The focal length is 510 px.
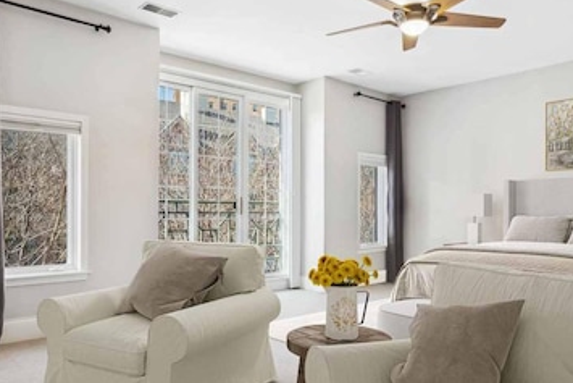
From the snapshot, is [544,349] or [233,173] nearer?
[544,349]

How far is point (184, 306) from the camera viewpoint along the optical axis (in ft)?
8.62

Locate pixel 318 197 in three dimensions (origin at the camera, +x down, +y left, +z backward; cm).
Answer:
(9, -41, -658)

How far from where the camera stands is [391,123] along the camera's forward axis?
7.35 metres

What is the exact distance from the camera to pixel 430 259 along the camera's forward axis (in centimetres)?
424

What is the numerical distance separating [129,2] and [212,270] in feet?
8.61

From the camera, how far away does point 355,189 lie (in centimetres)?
694

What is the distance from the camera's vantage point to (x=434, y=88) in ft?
23.3

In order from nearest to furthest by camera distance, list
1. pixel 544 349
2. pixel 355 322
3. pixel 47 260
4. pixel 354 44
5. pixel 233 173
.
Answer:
pixel 544 349 → pixel 355 322 → pixel 47 260 → pixel 354 44 → pixel 233 173

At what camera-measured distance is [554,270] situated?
3.81m

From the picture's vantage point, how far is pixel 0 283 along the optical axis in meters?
3.71

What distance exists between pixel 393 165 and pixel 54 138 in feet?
15.1

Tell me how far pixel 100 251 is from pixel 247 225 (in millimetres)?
2194

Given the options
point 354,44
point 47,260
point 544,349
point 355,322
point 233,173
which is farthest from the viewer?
point 233,173

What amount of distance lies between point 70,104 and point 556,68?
5.21 m

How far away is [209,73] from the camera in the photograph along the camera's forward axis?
588 cm

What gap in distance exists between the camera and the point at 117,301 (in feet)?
9.37

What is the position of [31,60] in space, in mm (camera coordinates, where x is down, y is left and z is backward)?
(-1027, 2017, -4085)

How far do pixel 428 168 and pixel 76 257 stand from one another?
485cm

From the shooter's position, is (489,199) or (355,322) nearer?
(355,322)

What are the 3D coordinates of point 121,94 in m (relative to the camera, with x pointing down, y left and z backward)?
(-0.86, 1.47, -4.60)

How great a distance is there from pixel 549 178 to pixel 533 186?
19 cm

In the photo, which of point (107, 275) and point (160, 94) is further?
point (160, 94)
